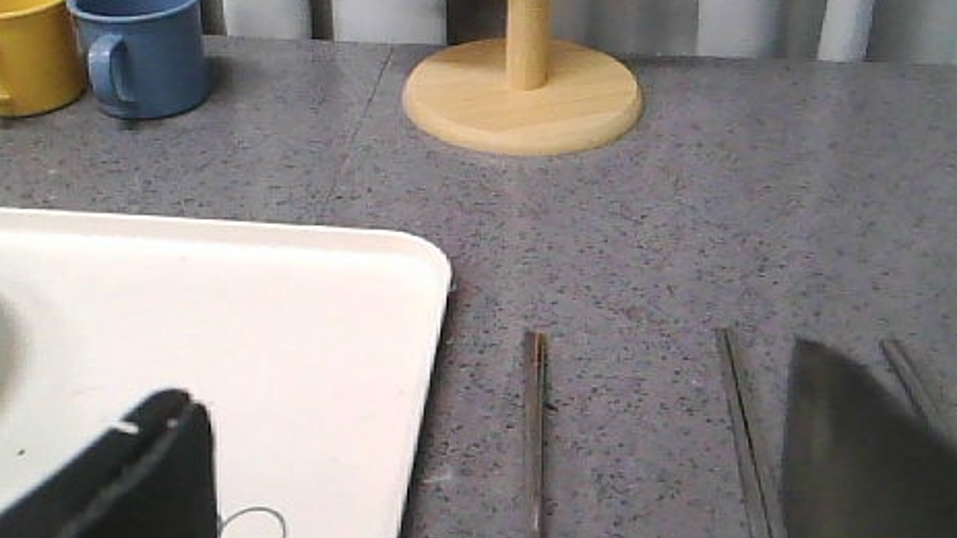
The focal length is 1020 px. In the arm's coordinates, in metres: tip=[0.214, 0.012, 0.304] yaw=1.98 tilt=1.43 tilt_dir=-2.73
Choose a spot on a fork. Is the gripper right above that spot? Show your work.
Fork: at (536, 532)
Where the gripper would land: below the image
Offset right in the image ~ 0.004 m
Offset up in the image ~ 0.160 m
Image right, in the arm's axes = (cos(yaw), sin(yaw)) = (cos(1.98), sin(1.98)) = (-0.398, 0.917)
Image up, in the arm's axes = (-sin(yaw), cos(yaw)) = (-0.917, -0.398)
Move = offset right * image right + offset up * image up = 0.004 * (-0.398, 0.917) + 0.160 * (-0.917, -0.398) = (-0.148, -0.060) m
New position = tip + move = (0.214, 0.012) + (-0.148, -0.060) = (0.066, -0.048) m
Distance to move = sqrt((-0.148)**2 + (-0.060)**2) = 0.160 m
Lined up (within 0.02 m)? 0.160 >= 0.02, so no
